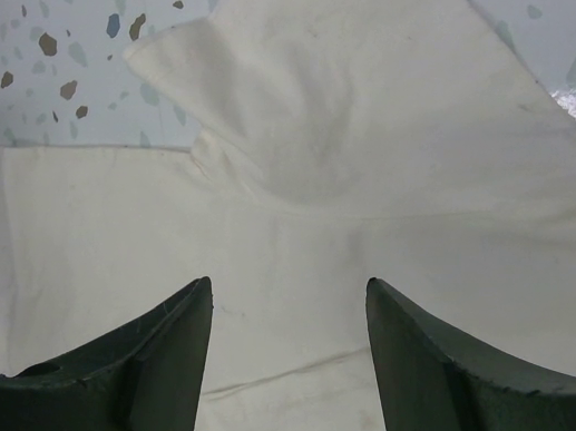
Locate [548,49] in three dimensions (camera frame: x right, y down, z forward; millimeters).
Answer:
(113, -72, 190)

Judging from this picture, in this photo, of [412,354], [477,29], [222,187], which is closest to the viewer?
[412,354]

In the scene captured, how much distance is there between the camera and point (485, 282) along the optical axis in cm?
21.6

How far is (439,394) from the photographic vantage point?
0.07 m

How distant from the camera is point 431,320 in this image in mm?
103

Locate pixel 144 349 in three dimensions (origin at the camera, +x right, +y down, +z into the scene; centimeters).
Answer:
(-2.8, 2.6, 8.5)

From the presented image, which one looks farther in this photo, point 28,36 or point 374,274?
point 28,36

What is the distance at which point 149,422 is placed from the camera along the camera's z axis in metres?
0.08

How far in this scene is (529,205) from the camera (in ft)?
0.66

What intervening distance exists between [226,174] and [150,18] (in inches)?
4.43

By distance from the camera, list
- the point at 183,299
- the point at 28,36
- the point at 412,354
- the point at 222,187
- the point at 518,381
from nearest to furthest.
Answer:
the point at 518,381 < the point at 412,354 < the point at 183,299 < the point at 222,187 < the point at 28,36

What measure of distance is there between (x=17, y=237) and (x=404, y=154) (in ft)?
1.16

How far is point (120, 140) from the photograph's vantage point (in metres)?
0.32

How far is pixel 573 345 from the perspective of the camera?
0.20 metres

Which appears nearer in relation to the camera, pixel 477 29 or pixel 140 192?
pixel 477 29

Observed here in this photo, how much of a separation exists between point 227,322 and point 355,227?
4.56 inches

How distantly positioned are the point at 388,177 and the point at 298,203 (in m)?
0.06

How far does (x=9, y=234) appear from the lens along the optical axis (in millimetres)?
401

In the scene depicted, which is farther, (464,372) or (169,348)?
(169,348)

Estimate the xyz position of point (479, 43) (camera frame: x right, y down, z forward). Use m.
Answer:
(0.088, -0.078, 0.202)

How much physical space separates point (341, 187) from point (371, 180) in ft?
0.06

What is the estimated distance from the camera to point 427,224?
0.738 feet

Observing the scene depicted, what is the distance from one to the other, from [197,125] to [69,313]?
21.8cm
